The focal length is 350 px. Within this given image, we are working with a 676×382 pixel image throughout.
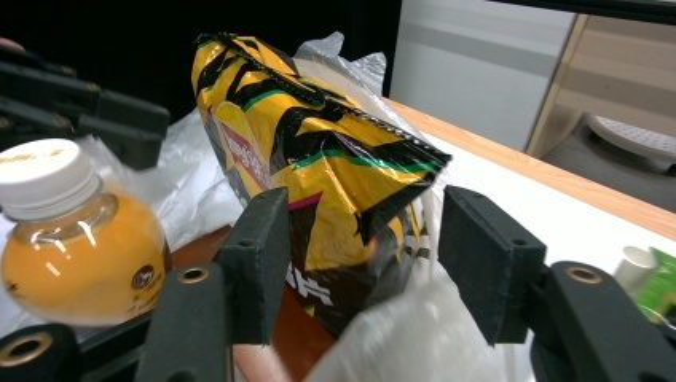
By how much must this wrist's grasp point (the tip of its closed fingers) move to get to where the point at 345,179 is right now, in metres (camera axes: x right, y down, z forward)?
(-0.006, -0.010, -0.006)

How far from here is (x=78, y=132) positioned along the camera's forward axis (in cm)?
17.7

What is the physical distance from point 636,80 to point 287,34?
3.946 feet

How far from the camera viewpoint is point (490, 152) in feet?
1.497

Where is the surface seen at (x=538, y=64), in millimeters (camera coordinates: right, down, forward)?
(715, -450, 1225)

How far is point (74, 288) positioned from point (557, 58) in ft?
4.721

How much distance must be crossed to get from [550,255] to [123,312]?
1.048 ft

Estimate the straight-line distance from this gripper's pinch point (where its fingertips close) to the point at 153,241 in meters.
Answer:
0.101

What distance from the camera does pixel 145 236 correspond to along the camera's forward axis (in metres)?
0.149

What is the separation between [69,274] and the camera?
129mm

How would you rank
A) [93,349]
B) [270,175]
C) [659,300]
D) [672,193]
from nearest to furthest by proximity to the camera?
1. [93,349]
2. [270,175]
3. [659,300]
4. [672,193]

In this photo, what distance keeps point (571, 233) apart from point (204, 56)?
0.342 meters

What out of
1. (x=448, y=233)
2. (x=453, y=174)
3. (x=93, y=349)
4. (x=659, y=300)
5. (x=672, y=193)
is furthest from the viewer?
(x=672, y=193)

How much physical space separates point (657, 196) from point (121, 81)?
1.942 m

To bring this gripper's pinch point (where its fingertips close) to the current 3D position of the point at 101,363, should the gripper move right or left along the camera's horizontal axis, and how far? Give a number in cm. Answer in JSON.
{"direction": "left", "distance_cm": 5.0}

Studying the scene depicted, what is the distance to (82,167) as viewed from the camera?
12.8 cm

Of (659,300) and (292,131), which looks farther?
(659,300)

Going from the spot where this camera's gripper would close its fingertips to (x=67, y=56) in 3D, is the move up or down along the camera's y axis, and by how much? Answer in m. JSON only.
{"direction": "up", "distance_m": 0.371}

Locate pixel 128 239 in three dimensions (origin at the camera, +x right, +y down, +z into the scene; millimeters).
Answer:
(-86, 20, 142)

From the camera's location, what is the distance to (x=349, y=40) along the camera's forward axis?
4.623 ft

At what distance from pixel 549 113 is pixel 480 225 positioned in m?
1.454

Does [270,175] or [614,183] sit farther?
[614,183]

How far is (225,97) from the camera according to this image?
153 millimetres

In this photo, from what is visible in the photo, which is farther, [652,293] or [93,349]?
[652,293]

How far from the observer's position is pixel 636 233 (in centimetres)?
32.4

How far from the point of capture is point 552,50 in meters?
1.176

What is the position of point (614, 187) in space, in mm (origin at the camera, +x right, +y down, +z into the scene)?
(1105, -14, 1369)
